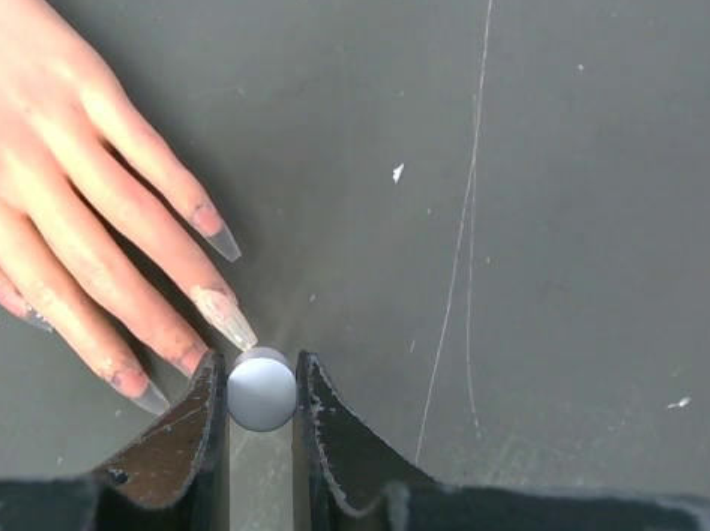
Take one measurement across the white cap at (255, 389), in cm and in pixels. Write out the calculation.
Physical size ~ 1.4 cm
Edge pixels: (227, 389), (294, 389)
Size in the image = 294 - 227 = 67 px
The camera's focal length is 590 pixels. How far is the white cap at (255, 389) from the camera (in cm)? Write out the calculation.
Distance from the camera = focal length * physical size / size in the image = 590 * 1.4 / 67 = 12.3 cm
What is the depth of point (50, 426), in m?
0.21
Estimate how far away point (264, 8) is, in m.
0.22
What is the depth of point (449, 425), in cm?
19.0
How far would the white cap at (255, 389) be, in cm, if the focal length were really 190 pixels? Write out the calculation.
Distance from the camera = focal length * physical size / size in the image = 190 * 1.4 / 67 = 4.0 cm
